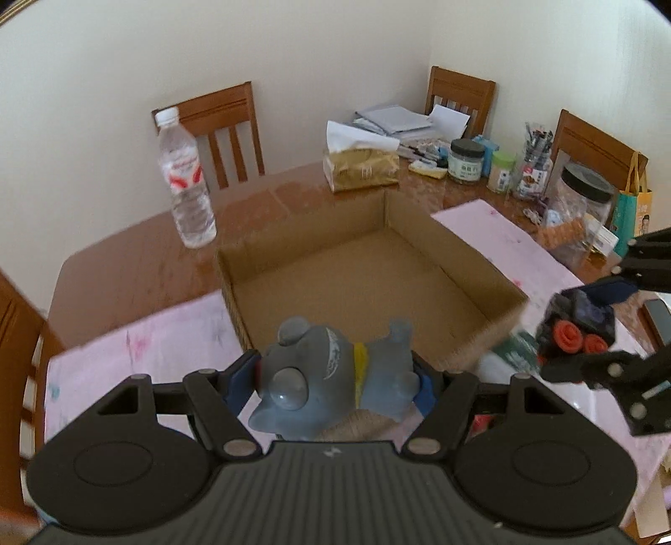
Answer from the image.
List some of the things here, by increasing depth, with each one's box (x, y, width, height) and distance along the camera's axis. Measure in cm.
1. clear jar with black lid: [543, 163, 73, 107]; 32.3 cm
2. clear plastic water bottle: [155, 107, 61, 141]; 37.6 cm
3. open cardboard box: [217, 190, 310, 250]; 40.0 cm
4. glass jar with pens: [512, 122, 42, 78]; 48.9 cm
5. small jar with green lid: [487, 150, 28, 43]; 50.7 cm
6. clear jar with black lid: [448, 138, 38, 46]; 53.0 cm
7. tissue pack: [323, 149, 76, 44]; 53.4 cm
8. yellow sponge: [408, 160, 40, 19]; 61.2 cm
9. wooden chair: [152, 81, 113, 108]; 99.1 cm
10. wooden chair: [425, 66, 71, 72]; 110.9 cm
11. white paper stack: [353, 105, 117, 39]; 116.9 cm

